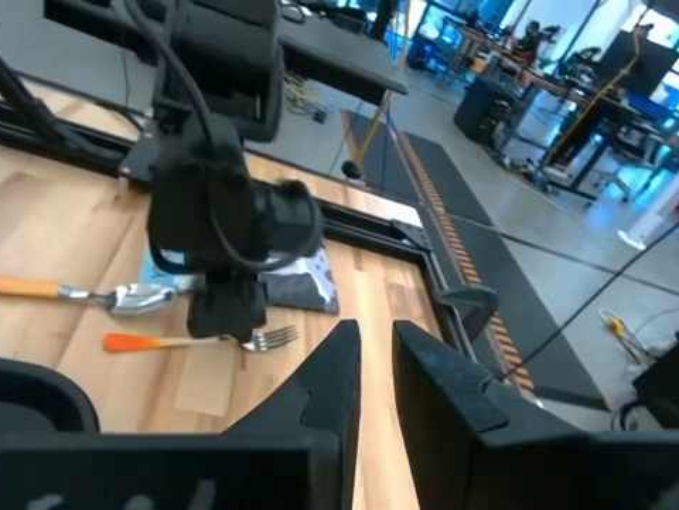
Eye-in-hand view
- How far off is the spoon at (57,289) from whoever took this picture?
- 40.4cm
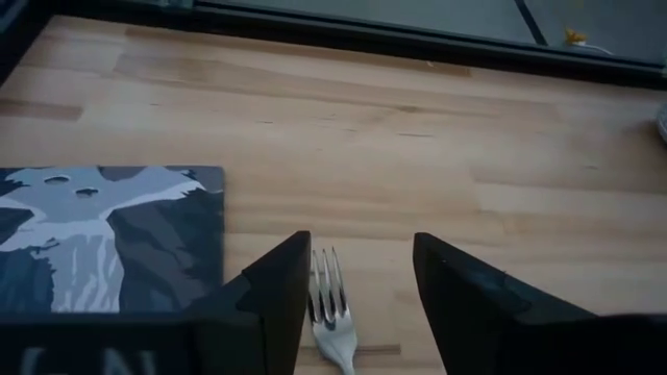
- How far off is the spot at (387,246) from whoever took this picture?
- 20.3cm
